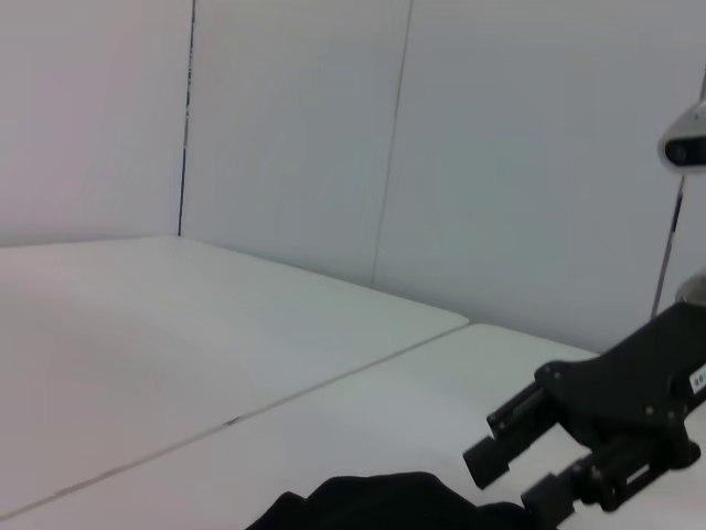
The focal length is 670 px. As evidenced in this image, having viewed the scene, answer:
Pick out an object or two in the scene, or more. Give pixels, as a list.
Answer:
- shirt [375,502]

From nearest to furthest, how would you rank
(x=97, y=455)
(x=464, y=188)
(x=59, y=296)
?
(x=97, y=455) → (x=59, y=296) → (x=464, y=188)

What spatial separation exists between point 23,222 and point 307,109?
45.6 centimetres

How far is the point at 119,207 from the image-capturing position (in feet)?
3.646

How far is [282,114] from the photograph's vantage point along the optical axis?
3.483 ft

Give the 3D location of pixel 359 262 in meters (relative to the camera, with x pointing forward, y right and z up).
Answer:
(1.026, 0.021, 0.011)

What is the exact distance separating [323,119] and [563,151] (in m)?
0.363

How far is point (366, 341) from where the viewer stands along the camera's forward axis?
755mm

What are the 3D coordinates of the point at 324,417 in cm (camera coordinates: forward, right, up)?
(54.9, -1.7, -12.1)

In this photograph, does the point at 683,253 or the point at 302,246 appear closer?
the point at 683,253

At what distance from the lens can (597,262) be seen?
33.14 inches

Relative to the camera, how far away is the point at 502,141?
0.884 meters

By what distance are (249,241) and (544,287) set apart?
49.3 cm

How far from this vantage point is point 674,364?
1.143 feet

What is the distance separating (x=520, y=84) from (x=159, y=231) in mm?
650

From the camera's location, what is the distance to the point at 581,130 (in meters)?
0.829

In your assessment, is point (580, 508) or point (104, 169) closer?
point (580, 508)

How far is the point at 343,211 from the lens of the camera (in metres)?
1.028
